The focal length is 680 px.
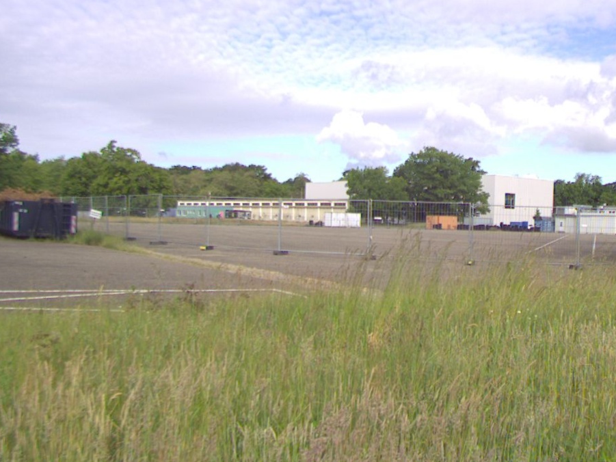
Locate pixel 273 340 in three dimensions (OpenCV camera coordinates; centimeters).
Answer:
(-27, 88, 580)

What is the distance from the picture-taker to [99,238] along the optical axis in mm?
28436

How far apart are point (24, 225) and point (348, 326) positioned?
26583 mm

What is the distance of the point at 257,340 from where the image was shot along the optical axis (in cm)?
572

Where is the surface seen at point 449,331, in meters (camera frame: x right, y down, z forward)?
(1.22, 0.83, 5.69)

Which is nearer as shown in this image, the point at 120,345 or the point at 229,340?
the point at 120,345

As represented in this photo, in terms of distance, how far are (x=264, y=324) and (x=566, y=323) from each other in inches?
114

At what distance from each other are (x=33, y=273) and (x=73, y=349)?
388 inches

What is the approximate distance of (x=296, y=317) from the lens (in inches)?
252

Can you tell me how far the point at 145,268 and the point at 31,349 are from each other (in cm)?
1190

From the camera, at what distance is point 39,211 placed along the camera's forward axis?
30091 millimetres

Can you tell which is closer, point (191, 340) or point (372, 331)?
point (191, 340)

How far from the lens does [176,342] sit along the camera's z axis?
5240 mm

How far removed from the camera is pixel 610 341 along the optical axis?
18.9ft

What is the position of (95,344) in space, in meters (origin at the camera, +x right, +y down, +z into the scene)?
(-1.49, 0.79, 5.18)

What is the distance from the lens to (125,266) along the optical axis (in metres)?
17.0

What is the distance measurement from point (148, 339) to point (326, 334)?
137 cm

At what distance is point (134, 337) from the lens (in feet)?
17.4

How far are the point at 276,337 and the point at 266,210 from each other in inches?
779

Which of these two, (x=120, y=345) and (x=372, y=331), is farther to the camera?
(x=372, y=331)

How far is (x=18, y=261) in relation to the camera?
689 inches
